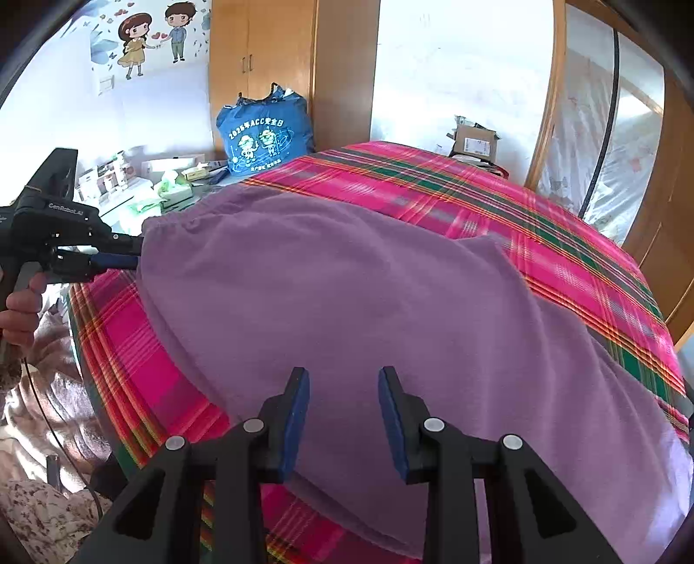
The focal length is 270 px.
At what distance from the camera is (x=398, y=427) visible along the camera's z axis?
79mm

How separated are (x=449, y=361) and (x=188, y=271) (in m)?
0.189

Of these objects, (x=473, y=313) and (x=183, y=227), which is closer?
(x=473, y=313)

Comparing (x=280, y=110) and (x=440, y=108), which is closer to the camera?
(x=280, y=110)

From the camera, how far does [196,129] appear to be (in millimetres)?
1178

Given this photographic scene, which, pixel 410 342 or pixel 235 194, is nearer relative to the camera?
pixel 410 342

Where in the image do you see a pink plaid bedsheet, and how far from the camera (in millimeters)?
(434,191), 356 millimeters

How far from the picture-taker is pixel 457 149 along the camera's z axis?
105.4 cm

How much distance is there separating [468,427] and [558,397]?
0.076 meters

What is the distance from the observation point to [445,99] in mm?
1012

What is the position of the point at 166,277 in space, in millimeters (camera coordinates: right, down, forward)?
(-136, -22, 171)

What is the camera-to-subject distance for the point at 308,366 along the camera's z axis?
5.35 inches

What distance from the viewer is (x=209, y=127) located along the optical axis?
4.071 ft

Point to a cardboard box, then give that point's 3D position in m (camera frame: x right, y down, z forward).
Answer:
(475, 141), at (0.633, -0.789, 0.992)

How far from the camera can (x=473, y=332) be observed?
15.1 cm

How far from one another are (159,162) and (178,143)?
12.50 inches

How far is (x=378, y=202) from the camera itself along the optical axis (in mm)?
312

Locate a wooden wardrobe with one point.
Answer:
(269, 57)

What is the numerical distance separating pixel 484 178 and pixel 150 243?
591mm

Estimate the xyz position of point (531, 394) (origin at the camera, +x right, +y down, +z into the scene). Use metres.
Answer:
(0.109, 0.052, 0.122)
